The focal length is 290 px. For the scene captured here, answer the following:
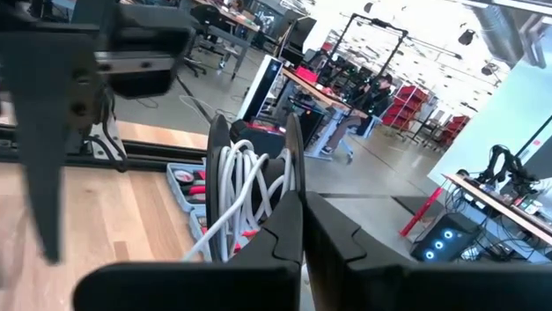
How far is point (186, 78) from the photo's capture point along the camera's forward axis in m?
4.304

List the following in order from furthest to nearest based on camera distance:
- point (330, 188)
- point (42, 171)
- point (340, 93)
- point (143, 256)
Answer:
point (340, 93) > point (330, 188) > point (143, 256) > point (42, 171)

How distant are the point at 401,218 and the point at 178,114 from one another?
282.5cm

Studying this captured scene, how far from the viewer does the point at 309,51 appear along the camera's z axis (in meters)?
4.428

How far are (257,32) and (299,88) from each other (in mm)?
1908

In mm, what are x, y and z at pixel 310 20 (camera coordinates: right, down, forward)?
(531, -2083, 4346)

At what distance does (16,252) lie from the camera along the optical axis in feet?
1.013

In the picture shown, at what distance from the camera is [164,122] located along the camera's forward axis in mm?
2795

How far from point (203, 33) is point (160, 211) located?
200.11 inches

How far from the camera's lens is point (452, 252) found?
244.4cm

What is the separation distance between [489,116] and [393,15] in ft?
7.474

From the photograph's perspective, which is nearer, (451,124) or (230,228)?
(230,228)

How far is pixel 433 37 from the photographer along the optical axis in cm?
482.9

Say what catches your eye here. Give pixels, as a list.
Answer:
- cords (238, 193)

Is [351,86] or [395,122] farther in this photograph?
[395,122]

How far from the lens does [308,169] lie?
3.328m

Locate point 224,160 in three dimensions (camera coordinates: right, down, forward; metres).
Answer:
(-0.022, 0.002, 0.121)

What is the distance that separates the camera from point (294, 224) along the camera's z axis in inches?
2.88
